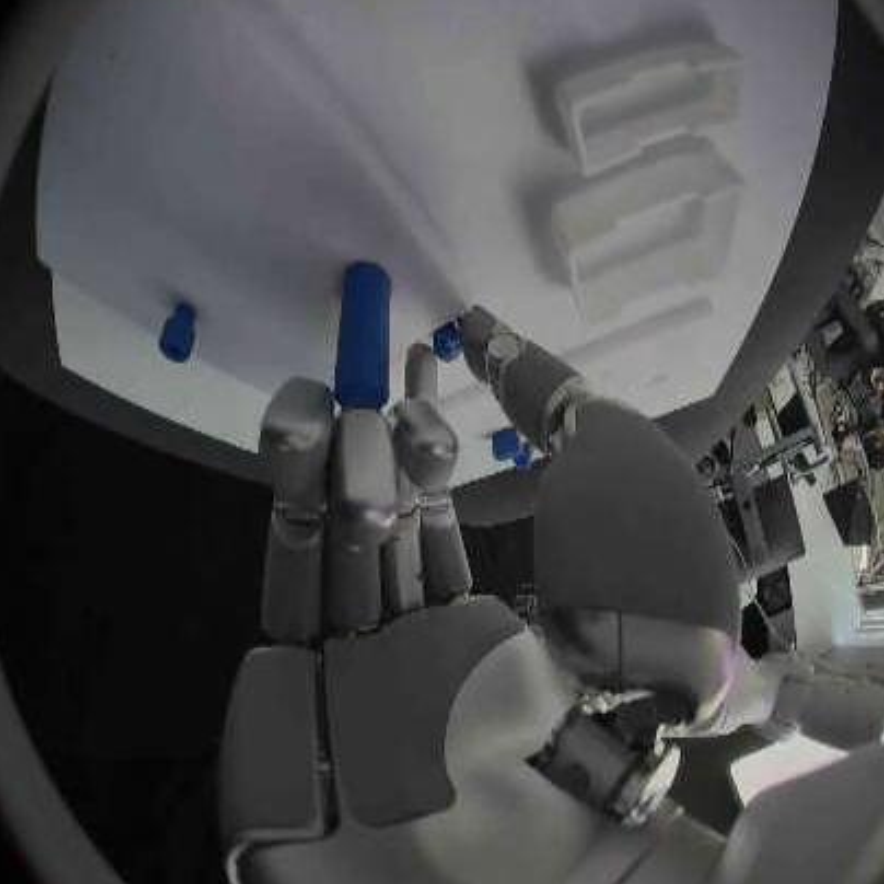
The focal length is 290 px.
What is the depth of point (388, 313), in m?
0.092
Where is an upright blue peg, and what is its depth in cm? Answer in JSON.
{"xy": [359, 333], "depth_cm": 8.0}
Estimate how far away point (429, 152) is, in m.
0.074
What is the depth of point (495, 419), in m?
0.212
